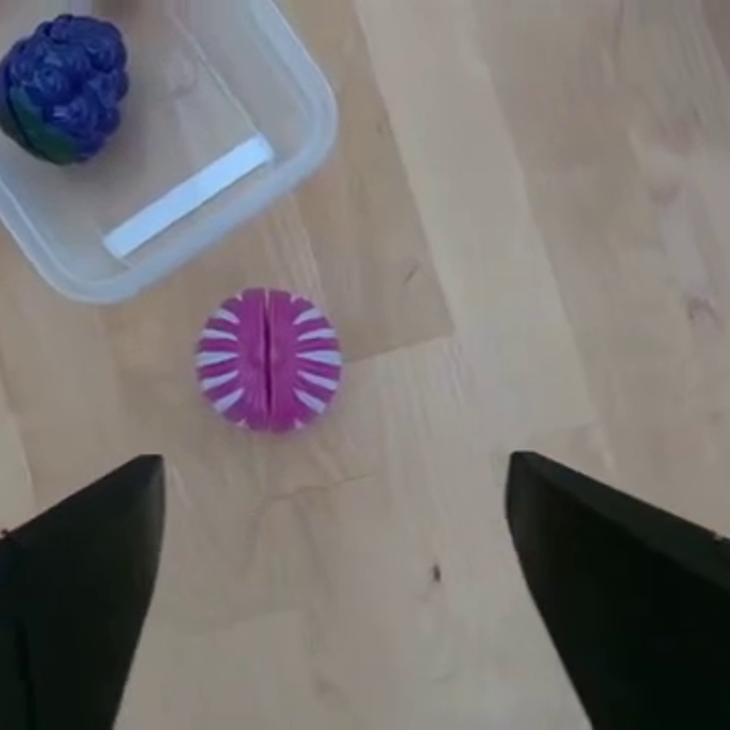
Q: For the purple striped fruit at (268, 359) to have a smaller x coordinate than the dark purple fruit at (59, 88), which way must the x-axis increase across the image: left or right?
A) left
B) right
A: A)
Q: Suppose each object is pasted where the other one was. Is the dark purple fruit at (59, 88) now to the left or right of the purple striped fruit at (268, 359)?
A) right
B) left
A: A)
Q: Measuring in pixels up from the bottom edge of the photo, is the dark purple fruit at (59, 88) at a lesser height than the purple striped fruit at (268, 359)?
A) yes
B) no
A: B)
